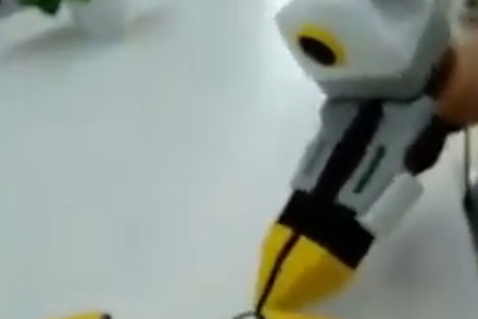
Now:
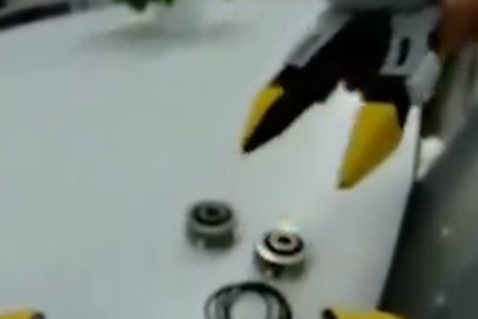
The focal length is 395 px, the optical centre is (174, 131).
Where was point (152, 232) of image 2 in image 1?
out of view
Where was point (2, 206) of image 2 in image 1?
out of view
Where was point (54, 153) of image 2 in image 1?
out of view
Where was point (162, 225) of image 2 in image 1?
out of view
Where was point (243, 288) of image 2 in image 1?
out of view
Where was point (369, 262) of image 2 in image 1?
out of view
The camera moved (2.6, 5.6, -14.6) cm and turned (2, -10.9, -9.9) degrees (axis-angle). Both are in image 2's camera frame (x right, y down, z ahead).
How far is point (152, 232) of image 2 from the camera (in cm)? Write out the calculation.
Same point in image 1: out of view, so can't triangulate
Estimated depth ≈ 31.5 cm
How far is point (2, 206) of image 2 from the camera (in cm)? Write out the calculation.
Same point in image 1: out of view, so can't triangulate
Estimated depth ≈ 34.4 cm
